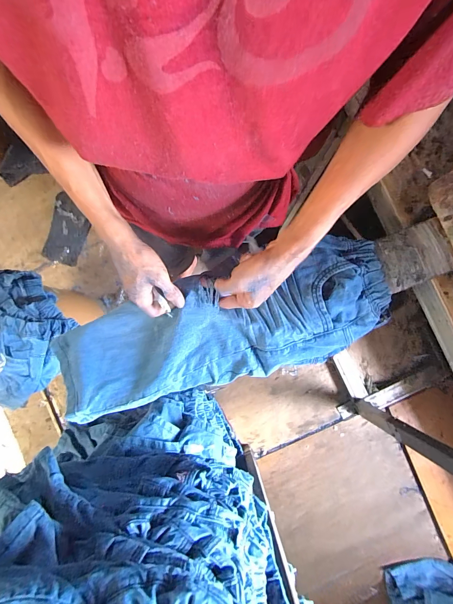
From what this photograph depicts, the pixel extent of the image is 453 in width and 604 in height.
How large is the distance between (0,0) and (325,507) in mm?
1656

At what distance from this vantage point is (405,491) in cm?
130.5

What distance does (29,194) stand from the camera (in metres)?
1.490

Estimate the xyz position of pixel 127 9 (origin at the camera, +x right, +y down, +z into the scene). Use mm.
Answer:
(-57, -169, 172)

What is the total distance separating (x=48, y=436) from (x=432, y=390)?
5.515ft

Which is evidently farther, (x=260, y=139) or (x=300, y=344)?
(x=300, y=344)

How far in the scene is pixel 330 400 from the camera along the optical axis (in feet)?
4.368

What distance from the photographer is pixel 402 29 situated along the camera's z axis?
0.705 feet

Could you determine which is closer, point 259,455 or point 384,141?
point 384,141

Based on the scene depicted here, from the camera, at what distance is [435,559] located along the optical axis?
1324 millimetres

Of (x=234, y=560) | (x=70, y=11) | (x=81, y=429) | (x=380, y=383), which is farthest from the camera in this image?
(x=380, y=383)

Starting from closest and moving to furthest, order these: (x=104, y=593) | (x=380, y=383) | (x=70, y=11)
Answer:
(x=70, y=11), (x=104, y=593), (x=380, y=383)

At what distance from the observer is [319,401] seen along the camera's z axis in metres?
1.338

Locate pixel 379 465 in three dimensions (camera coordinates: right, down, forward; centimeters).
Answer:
(68.0, 72.5, 132.6)

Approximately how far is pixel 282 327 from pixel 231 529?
13.22 inches

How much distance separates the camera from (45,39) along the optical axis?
0.200 m

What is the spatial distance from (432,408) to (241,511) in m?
1.080

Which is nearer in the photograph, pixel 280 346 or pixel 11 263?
pixel 280 346

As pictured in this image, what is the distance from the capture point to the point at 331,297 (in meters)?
0.471

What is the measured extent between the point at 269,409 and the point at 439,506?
0.828m

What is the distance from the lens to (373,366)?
4.344ft

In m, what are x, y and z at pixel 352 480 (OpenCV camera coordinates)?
(0.559, 0.788, 1.321)

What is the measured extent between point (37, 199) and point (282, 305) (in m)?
1.528
